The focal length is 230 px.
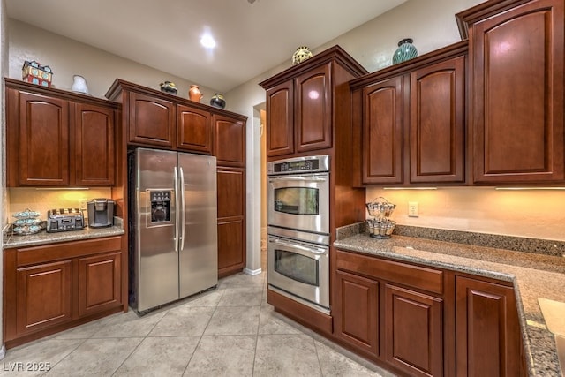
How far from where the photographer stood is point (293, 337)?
2123 mm

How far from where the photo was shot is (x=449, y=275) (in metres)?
1.41

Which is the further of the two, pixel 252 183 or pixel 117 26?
pixel 252 183

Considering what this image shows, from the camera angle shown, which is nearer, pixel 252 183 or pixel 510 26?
pixel 510 26

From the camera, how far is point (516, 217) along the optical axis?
1648mm

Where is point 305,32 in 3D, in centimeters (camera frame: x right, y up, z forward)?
(26, 171, 254)

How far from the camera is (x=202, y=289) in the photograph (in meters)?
2.94

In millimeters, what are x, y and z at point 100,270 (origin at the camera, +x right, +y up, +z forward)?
(-1848, -832, 2346)

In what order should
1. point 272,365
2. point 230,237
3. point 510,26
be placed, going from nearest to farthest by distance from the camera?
point 510,26, point 272,365, point 230,237

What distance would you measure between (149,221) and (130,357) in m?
1.21

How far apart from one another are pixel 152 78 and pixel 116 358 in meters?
3.30

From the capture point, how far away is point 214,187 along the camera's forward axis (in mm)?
3064

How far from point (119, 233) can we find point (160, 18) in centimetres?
224

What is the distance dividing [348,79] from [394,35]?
674mm

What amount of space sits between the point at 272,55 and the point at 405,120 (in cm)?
198

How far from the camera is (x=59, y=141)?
7.55 ft

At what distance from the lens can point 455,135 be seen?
1631 millimetres

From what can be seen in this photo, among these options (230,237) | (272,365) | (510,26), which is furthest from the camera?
(230,237)

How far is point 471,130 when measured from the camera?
5.01ft

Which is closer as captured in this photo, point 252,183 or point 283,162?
point 283,162

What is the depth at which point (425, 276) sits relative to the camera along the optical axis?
1486mm

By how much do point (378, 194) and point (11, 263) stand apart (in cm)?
326

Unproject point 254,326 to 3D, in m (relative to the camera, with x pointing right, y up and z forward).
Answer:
(-0.28, -1.36, 2.29)
